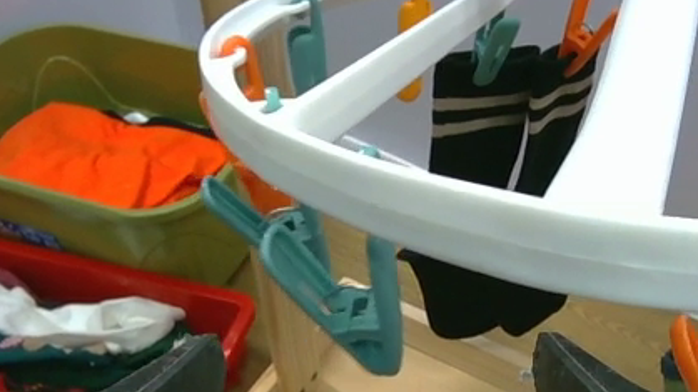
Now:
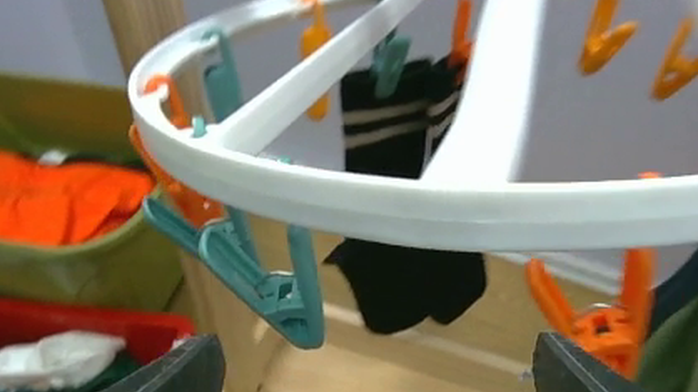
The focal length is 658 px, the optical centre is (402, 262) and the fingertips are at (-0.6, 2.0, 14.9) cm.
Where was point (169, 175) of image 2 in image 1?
[232, 154]
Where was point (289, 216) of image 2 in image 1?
[362, 219]
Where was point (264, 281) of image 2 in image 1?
[335, 293]
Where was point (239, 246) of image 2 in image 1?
[307, 243]
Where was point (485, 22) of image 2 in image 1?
[629, 6]
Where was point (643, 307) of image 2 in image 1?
out of view
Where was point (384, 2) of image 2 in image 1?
out of view
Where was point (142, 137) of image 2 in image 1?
[209, 107]
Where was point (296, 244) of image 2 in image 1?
[376, 258]
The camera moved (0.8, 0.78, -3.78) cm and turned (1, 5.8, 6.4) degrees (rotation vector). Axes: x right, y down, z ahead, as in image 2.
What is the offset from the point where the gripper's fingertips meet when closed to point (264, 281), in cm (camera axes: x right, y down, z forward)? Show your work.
Match in image 1: (335, 293)
Lens distortion: small
Without the rotation = (335, 293) rotated by (-1, -5.8, -6.4) degrees = (271, 316)
Shift in y = 316 − 281 = 35 px
Pixels from centre = 316 − 262 = 54 px
Depth = (focal length × move down − pixels from centre × move ahead) / shift = (658 × 0.78 − 54 × (-3.78)) / 35 = (513.24 − (-204.12)) / 35 = 717.36 / 35 = 20.5 cm
Right of the camera = (x − centre x) × depth / focal length = (264 − 402) × 20.5 / 658 = -4.3 cm
Down from the camera = (y − centre y) × depth / focal length = (281 − 262) × 20.5 / 658 = 0.6 cm
Offset = (right, down, depth) − fingertips = (-4.3, 0.6, 20.5) − (-0.6, 2.0, 14.9) = (-3.7, -1.4, 5.6) cm
Between the fingers? no
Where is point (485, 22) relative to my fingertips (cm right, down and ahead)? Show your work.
Match in image 1: (629, 6)
Lens distortion: small
Without the rotation = (629, 6) rotated by (-1, -5.8, -6.4) degrees = (528, 7)
Shift in x = 528 − 485 = 43 px
Pixels from centre = 528 − 402 = 126 px
Depth = (focal length × move right − pixels from centre × move ahead) / shift = (658 × 0.8 − 126 × (-3.78)) / 43 = (526.4 − (-476.28)) / 43 = 1002.68 / 43 = 23.3 cm
Right of the camera = (x − centre x) × depth / focal length = (485 − 402) × 23.3 / 658 = 2.9 cm
Down from the camera = (y − centre y) × depth / focal length = (22 − 262) × 23.3 / 658 = -8.5 cm
Offset = (right, down, depth) − fingertips = (2.9, -8.5, 23.3) − (-0.6, 2.0, 14.9) = (3.5, -10.5, 8.4) cm
Between the fingers? no
